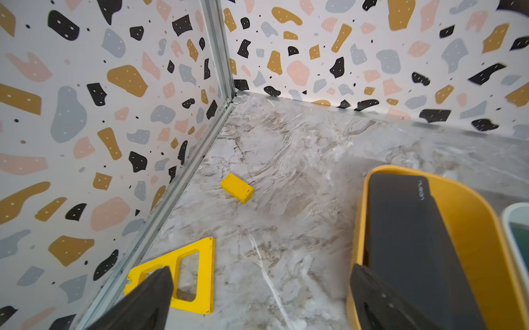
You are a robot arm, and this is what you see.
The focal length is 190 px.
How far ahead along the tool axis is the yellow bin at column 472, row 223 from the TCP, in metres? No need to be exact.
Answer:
0.14 metres
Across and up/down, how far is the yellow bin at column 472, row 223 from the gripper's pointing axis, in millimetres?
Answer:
right by 299 millimetres and down by 91 millimetres
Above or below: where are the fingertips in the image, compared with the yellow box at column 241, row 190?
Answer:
below
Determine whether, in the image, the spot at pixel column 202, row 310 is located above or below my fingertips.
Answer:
below
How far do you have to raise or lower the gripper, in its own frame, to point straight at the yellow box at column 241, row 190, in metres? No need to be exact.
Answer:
down by 0.10 metres
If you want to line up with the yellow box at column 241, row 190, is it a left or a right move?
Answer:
left
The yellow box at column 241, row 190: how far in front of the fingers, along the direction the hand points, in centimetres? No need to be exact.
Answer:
23 centimetres
